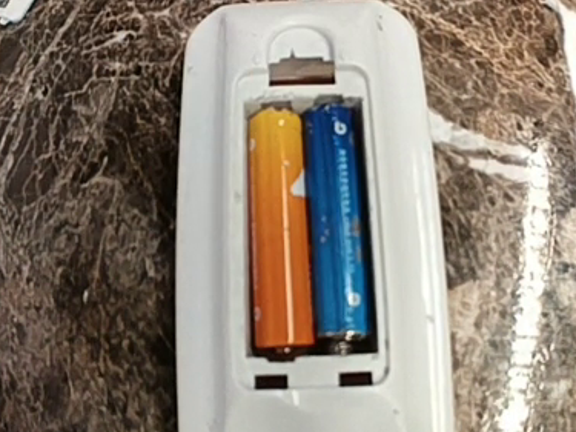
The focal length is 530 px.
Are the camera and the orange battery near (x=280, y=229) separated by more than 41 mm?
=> Yes.
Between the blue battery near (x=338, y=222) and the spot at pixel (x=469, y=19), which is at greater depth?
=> The spot at pixel (x=469, y=19) is more distant.
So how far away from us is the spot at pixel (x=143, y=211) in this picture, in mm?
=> It's about 112 mm away.
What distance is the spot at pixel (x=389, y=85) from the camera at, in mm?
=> Around 95 mm.
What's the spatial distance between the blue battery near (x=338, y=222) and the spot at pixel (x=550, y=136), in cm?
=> Close to 6.0 cm.
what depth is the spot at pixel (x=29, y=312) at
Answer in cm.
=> Looks like 10.7 cm.
